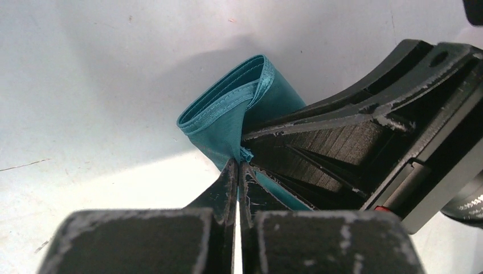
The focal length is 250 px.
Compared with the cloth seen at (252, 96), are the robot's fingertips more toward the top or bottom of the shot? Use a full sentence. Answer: The robot's fingertips are closer to the bottom edge than the cloth seen at (252, 96).
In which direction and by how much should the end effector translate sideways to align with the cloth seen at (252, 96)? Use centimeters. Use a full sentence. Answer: The horizontal offset in the image from the tool tip to the cloth is 0.7 cm to the right.
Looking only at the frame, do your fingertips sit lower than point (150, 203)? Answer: No.
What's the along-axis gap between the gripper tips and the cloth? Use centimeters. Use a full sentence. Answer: The fingertips would draw even with the cloth after a forward move of 2.7 cm.
